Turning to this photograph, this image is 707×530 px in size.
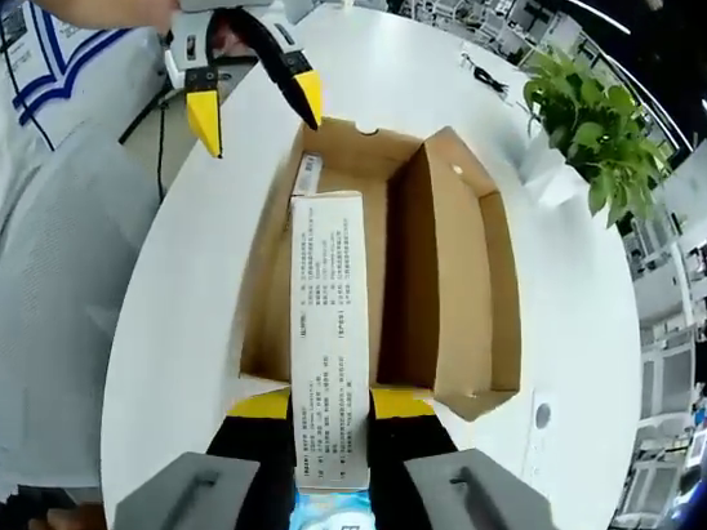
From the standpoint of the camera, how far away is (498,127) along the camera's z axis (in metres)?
0.57

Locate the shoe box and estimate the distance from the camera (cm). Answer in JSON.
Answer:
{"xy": [453, 289], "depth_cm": 25.4}

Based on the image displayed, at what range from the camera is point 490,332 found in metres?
0.32

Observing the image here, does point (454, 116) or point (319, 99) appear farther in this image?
point (454, 116)

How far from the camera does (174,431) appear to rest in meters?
0.20

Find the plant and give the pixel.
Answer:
(595, 128)

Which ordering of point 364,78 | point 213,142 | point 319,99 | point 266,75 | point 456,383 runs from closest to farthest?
1. point 213,142
2. point 319,99
3. point 456,383
4. point 266,75
5. point 364,78

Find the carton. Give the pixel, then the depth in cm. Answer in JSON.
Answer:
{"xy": [330, 334], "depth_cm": 9.2}

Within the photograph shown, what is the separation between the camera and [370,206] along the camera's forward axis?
0.36 metres

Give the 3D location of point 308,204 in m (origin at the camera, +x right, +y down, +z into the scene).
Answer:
(-0.017, -0.024, 0.104)

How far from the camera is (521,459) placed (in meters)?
0.26

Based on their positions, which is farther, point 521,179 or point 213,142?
point 521,179

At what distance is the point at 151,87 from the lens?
4.089ft

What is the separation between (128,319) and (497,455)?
0.51 meters

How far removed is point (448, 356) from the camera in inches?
8.62

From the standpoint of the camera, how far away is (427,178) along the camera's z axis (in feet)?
0.96

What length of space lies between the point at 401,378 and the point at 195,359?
0.709 ft

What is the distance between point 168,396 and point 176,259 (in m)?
0.16

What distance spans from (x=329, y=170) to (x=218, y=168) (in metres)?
0.16

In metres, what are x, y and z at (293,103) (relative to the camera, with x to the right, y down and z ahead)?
(-0.044, -0.126, 0.182)
